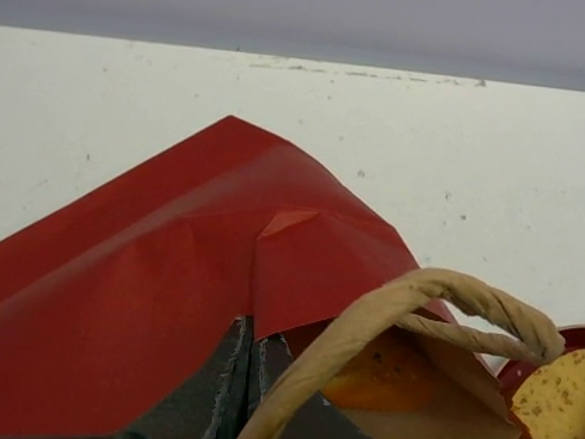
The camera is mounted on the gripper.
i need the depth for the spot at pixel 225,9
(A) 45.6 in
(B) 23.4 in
(B) 23.4 in
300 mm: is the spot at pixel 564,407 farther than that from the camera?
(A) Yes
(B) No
(A) Yes
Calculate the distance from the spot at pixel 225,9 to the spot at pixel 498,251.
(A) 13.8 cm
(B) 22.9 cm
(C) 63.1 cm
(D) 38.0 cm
(D) 38.0 cm
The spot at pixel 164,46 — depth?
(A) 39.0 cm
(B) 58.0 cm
(B) 58.0 cm
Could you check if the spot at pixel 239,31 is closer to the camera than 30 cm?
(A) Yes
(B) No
(B) No
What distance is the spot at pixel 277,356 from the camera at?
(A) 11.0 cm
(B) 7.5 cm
(A) 11.0 cm
